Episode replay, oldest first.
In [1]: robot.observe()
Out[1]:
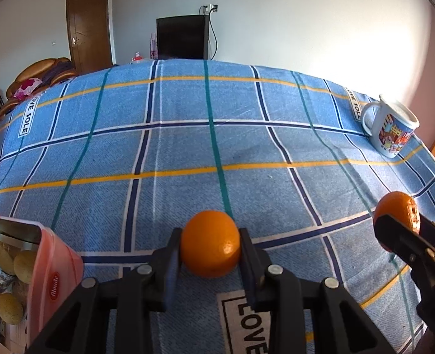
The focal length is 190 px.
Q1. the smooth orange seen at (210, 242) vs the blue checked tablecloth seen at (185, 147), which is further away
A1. The blue checked tablecloth.

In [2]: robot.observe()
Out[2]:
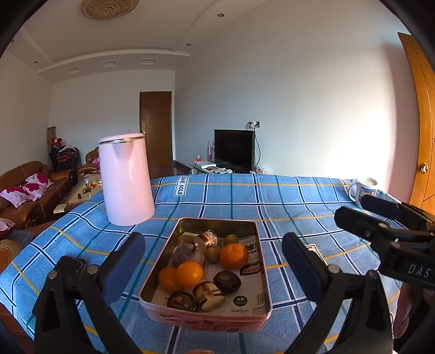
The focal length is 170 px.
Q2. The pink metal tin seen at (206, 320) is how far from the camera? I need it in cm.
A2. 13cm.

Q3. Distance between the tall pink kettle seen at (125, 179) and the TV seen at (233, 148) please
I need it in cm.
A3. 173cm.

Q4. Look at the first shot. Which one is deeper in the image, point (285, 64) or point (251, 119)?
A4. Point (285, 64).

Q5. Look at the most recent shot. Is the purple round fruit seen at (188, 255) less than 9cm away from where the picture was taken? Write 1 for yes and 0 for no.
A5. 0

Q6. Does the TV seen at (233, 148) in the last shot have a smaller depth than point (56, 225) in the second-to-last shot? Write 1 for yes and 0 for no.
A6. 0

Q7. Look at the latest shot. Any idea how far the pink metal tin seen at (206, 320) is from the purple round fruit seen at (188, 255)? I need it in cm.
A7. 10cm.

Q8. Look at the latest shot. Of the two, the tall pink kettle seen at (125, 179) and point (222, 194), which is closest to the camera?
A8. The tall pink kettle seen at (125, 179).

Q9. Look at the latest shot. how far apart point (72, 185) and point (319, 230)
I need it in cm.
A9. 361cm.

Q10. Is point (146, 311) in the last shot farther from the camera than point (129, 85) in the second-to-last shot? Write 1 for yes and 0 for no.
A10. 0

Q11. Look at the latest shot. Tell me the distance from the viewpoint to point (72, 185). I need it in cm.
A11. 237cm.

